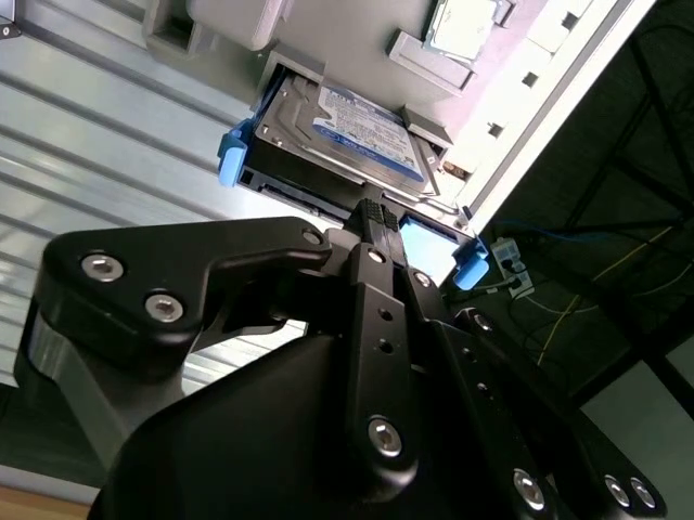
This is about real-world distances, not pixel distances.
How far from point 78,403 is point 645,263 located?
161.4cm

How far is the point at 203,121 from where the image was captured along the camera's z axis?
1.016 feet

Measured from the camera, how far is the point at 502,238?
1.297m

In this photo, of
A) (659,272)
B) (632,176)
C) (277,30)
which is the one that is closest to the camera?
(277,30)

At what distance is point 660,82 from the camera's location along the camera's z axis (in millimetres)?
1056

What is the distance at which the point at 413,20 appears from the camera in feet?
0.880

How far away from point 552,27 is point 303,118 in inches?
7.77

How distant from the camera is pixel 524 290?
4.578 feet

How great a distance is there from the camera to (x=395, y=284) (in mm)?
126

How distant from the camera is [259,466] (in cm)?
5.9

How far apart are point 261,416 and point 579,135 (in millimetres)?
1278

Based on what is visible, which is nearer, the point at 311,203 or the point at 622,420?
the point at 311,203

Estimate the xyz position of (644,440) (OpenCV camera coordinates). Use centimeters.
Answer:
(99.7, 60.8, 141.3)

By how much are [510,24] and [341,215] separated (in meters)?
0.184

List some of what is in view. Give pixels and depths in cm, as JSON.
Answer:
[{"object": "grey holder", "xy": [418, 53], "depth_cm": 27.0}, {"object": "disk", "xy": [347, 129], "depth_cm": 21.2}]

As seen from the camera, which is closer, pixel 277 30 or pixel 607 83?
pixel 277 30

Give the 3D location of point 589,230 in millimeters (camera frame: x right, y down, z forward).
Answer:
(660, -76, 1154)

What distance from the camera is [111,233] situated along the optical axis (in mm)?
79
